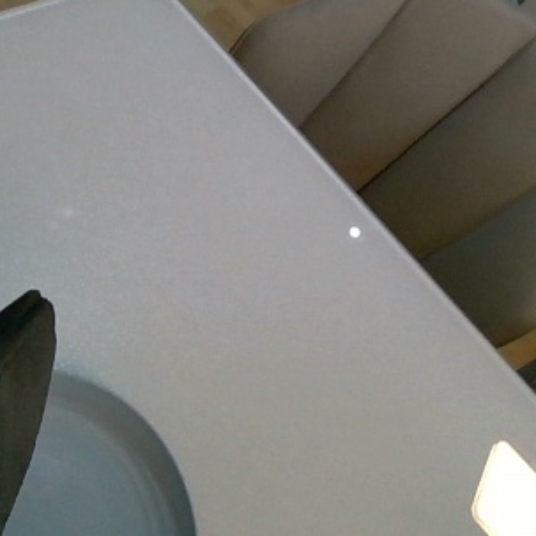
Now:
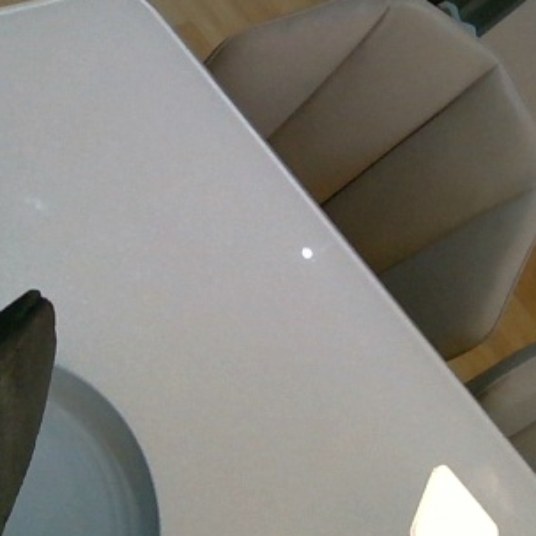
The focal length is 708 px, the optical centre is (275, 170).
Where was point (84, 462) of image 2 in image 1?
[116, 476]
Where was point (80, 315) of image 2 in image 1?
[108, 321]
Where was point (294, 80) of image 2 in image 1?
[325, 62]
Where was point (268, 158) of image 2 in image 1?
[300, 145]
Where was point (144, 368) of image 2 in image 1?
[177, 373]
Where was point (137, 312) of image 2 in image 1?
[167, 314]
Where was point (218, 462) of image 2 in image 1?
[258, 468]
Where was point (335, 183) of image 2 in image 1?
[371, 168]
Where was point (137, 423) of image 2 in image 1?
[171, 431]
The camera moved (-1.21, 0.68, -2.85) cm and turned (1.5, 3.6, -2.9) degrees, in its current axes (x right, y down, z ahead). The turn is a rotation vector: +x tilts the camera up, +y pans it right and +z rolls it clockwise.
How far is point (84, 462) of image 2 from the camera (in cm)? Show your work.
In image 1: (116, 476)
Lens distortion: small
Without the rotation = (116, 476) rotated by (-1.5, -3.6, 2.9) degrees = (50, 494)
Disparity in x = 50 - 84 = -34 px
Pixels from centre = 50 - 275 = -225 px
Depth = (focal length * move right - pixels from centre * move ahead) / disparity = (708 * (-1.21) - (-225) * (-2.85)) / (-34) = (-856.68 - 641.25) / (-34) = -1497.93 / (-34) = 44.1 cm
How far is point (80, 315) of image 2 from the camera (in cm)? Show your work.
In image 1: (108, 321)
Lens distortion: small
Without the rotation = (108, 321) rotated by (-1.5, -3.6, 2.9) degrees = (51, 333)
Disparity in x = 51 - 80 = -29 px
Pixels from centre = 51 - 275 = -224 px
Depth = (focal length * move right - pixels from centre * move ahead) / disparity = (708 * (-1.21) - (-224) * (-2.85)) / (-29) = (-856.68 - 638.4) / (-29) = -1495.08 / (-29) = 51.6 cm
